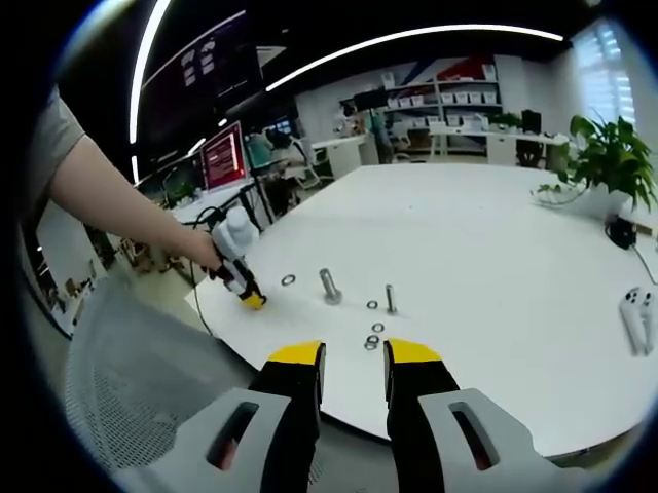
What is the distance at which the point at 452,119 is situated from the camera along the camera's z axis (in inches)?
146.25

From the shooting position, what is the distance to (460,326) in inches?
10.75

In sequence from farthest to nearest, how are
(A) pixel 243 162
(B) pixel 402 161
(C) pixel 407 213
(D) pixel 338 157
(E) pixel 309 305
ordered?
(B) pixel 402 161, (D) pixel 338 157, (A) pixel 243 162, (C) pixel 407 213, (E) pixel 309 305

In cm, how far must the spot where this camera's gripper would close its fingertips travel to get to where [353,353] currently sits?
18.5

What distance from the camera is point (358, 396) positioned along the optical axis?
0.226m

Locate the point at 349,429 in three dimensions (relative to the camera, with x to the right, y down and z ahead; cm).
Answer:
(0.4, 21.7, 19.1)

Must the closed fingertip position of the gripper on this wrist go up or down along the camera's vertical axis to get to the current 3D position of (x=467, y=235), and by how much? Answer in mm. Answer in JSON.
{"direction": "up", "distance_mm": 81}

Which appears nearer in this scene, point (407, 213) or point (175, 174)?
point (407, 213)

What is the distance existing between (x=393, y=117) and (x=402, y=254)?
16.943 ft

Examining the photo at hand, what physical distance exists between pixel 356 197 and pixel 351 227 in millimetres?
244

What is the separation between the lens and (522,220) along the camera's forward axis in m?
0.439

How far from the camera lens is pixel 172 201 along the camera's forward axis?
2.879 meters

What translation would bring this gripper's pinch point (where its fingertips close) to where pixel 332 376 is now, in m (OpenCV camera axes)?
(-0.029, 0.122, 0.132)

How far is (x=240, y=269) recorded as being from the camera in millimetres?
367

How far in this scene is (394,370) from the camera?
0.079m

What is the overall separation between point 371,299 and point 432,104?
5.076m

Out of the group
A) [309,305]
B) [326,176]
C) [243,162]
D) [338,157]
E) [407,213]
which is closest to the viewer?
[309,305]

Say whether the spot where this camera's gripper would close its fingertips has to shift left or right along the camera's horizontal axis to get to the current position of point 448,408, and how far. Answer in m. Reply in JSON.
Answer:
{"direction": "right", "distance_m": 0.022}

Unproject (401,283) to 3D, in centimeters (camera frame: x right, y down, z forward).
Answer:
(10.1, 6.7, 38.2)

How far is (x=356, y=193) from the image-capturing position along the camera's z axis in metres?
0.863

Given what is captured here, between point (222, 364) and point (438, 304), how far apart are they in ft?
1.267

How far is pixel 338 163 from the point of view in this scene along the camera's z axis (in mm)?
3447

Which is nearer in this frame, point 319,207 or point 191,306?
point 191,306

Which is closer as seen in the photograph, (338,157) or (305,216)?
(305,216)

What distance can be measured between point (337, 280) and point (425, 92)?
5.124m

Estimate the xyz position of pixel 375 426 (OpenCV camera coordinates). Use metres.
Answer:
(0.035, 0.208, 0.186)

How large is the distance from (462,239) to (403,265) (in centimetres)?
15.9
